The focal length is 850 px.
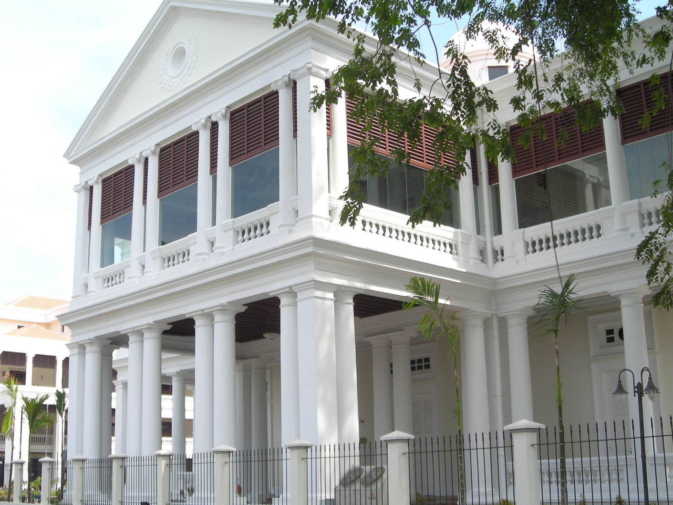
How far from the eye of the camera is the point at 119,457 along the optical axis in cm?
1739

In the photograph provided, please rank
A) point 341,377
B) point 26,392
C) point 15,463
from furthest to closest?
point 26,392 → point 15,463 → point 341,377

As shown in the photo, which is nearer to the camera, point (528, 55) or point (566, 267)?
point (566, 267)

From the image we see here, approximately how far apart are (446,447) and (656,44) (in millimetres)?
11475

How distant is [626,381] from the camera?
16.7 m

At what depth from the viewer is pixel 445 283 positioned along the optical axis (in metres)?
17.2

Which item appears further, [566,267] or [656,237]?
[566,267]

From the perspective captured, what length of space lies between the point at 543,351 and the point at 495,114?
5.51 m

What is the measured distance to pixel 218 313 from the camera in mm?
16901

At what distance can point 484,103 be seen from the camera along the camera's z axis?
12.1 m

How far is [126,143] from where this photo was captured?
20755 millimetres

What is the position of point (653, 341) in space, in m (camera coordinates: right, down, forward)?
(6.54, 1.84, 17.47)

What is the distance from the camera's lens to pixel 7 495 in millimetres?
23265

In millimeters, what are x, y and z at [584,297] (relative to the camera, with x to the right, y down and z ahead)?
(4944, 903, 16881)

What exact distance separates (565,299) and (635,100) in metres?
4.87

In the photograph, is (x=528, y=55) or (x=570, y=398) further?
(x=528, y=55)

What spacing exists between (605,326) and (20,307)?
45.0 metres

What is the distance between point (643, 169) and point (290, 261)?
726 centimetres

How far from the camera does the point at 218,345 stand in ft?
54.8

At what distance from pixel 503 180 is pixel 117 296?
9065 millimetres

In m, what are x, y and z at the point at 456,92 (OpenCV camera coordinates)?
(1.67, -2.23, 11.82)

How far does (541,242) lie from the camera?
1823cm

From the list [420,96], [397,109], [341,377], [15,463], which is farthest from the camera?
[15,463]
